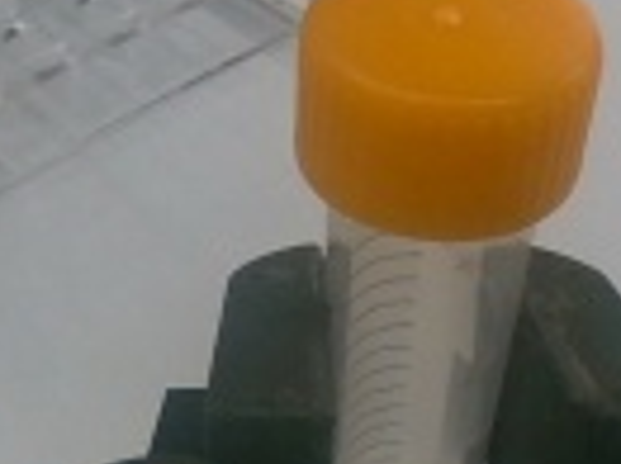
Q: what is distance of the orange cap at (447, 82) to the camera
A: Looks like 5.8 cm.
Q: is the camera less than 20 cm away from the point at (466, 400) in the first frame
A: Yes.
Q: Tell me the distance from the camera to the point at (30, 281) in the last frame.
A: The depth is 26.3 cm.
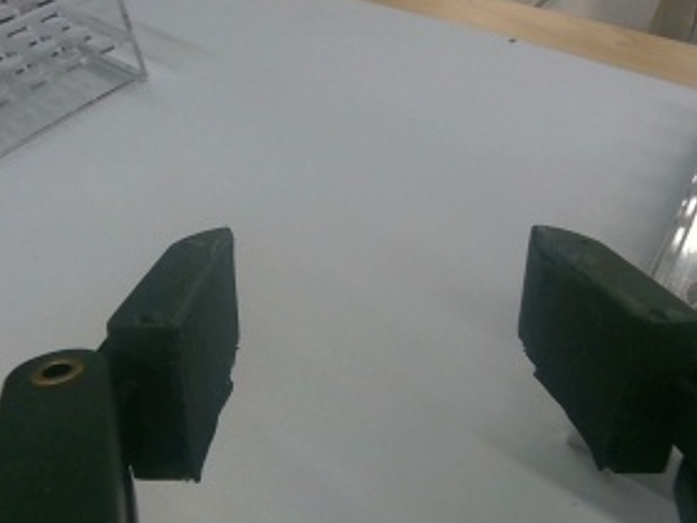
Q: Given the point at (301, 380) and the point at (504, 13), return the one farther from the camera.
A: the point at (504, 13)
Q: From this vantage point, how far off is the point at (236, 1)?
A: About 43.5 cm.
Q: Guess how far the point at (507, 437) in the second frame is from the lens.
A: I'd say 19.2 cm.
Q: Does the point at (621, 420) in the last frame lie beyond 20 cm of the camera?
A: No.
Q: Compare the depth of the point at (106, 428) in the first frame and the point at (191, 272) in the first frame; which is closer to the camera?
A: The point at (106, 428) in the first frame sits closer.
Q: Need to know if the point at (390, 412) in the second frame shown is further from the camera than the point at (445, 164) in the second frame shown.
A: No.
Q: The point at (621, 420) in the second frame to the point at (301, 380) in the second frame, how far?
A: The distance is about 14.7 cm.
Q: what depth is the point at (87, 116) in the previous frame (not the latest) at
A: Its depth is about 30.1 cm.
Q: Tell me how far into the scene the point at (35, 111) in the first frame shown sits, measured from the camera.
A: Roughly 28.7 cm from the viewpoint.
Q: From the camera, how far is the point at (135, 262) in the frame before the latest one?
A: Its depth is about 26.6 cm.
